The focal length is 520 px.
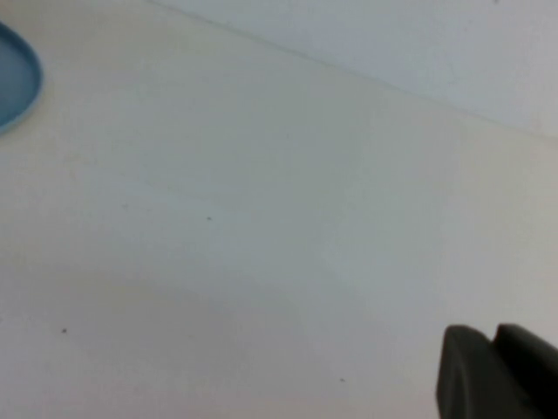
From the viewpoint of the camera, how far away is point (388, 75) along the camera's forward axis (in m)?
0.579

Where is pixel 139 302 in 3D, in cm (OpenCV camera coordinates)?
(-7.0, 4.1, 27.4)

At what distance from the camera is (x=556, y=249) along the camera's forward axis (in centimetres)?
44.3

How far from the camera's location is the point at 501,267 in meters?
0.400

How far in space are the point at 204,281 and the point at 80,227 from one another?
0.076 m

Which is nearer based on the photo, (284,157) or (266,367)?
(266,367)

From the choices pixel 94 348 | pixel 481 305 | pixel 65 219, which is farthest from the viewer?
pixel 481 305

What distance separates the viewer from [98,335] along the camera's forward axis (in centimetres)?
25.3

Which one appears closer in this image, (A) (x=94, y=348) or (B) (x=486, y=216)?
(A) (x=94, y=348)

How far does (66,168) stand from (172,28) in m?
0.246

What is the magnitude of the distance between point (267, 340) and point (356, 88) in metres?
0.351

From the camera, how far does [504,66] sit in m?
0.571

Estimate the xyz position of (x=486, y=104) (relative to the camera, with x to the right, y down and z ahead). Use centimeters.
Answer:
(23.9, -13.5, 59.6)

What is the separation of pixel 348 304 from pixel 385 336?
2.9cm

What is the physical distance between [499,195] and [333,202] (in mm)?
185

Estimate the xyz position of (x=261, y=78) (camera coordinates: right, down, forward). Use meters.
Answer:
(-0.013, -0.139, 0.500)

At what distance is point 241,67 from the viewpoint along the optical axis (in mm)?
504

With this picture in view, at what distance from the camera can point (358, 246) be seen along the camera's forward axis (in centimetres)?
36.4

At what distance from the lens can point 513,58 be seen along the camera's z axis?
1.865ft

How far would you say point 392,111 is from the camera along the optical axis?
54.0 cm

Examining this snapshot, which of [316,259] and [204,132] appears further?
[204,132]

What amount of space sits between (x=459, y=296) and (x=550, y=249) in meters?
0.133

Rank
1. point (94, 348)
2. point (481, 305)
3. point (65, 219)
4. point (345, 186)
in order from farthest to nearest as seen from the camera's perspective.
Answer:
point (345, 186), point (481, 305), point (65, 219), point (94, 348)
